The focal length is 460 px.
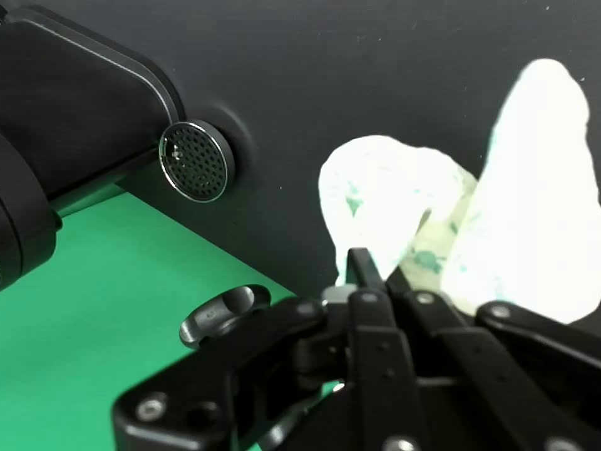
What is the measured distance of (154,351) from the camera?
0.656 m

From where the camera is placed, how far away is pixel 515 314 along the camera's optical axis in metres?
0.119

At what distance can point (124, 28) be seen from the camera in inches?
19.34

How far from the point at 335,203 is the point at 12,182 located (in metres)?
0.263

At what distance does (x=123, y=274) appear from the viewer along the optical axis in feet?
2.484

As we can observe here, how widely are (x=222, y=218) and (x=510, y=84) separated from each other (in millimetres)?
338

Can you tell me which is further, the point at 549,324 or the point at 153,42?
the point at 153,42

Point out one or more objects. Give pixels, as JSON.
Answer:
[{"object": "towel", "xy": [531, 207]}]

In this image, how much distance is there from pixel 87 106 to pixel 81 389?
381mm

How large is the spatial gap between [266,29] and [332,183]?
28.5 cm

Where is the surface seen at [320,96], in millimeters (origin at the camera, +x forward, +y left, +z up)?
(429, -18, 121)

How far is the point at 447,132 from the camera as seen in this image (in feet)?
1.296

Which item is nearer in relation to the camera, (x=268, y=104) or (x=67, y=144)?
(x=67, y=144)

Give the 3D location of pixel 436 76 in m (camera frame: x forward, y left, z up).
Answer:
(0.378, -0.110, 0.122)

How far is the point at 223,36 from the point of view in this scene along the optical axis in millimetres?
444

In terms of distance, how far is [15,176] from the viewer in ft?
1.086

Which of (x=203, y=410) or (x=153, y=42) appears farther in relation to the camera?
(x=153, y=42)

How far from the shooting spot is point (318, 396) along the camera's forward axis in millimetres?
122
